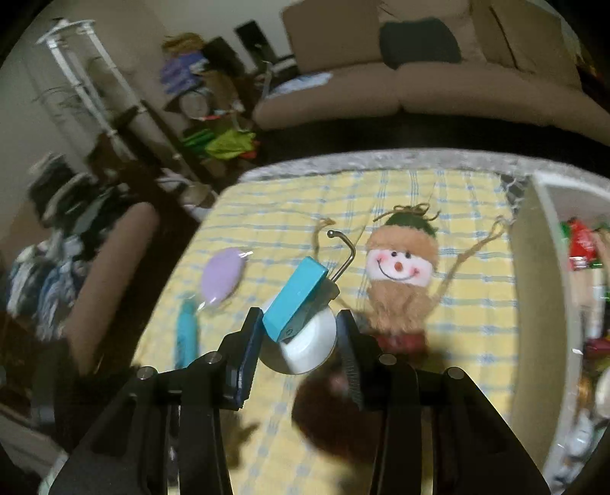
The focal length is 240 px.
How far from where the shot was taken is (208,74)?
3.784 ft

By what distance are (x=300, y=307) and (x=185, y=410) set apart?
65 millimetres

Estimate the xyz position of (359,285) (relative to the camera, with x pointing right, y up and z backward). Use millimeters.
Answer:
(64, -35, -247)

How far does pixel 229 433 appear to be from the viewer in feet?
0.64

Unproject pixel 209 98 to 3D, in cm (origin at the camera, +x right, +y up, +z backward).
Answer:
(-59.5, 102.2, -122.3)

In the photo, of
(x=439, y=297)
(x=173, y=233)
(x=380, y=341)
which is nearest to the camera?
(x=380, y=341)

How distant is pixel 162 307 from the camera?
34.4 cm

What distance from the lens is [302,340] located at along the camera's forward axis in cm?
11.3

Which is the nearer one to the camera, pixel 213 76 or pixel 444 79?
pixel 444 79

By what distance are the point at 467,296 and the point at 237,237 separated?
0.34 meters

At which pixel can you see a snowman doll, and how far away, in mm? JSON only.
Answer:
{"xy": [400, 274], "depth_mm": 201}

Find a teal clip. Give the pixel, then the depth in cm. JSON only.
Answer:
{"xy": [301, 324], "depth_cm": 11.3}

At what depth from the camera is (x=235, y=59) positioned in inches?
47.30

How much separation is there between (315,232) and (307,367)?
0.22 meters

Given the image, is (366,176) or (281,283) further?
(366,176)

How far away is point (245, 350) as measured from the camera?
0.266 ft

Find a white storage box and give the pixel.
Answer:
(534, 274)

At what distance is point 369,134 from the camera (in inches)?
30.54

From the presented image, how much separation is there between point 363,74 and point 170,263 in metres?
1.13

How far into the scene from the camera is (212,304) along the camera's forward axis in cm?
30.4
